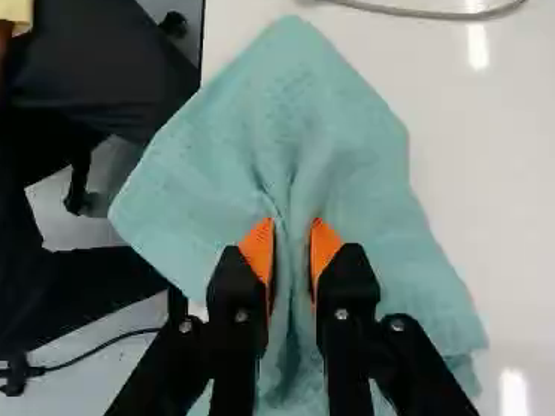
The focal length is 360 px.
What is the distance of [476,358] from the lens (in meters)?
0.207

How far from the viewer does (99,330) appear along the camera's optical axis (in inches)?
40.03

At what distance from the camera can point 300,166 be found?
0.190 metres

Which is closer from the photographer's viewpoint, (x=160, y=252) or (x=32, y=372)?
(x=160, y=252)

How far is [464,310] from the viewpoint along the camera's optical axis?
190 mm

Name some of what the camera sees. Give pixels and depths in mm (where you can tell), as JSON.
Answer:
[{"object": "cable", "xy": [437, 14]}, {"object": "green towel", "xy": [314, 134], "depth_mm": 195}]

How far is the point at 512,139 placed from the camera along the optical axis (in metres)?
0.220

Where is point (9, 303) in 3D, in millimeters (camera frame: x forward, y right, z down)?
(477, -343, 121)

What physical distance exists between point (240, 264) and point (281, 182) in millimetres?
59

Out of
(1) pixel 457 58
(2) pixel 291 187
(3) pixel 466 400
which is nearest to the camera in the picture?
(3) pixel 466 400

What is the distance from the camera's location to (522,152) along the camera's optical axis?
0.716 ft

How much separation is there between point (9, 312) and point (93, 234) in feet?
1.961

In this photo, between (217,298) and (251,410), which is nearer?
(251,410)

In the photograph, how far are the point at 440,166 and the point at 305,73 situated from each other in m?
0.104

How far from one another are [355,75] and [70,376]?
112.9 centimetres

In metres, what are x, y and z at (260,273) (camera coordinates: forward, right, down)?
(0.147, -0.007, 0.026)

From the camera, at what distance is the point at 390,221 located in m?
0.198

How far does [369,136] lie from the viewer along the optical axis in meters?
0.203
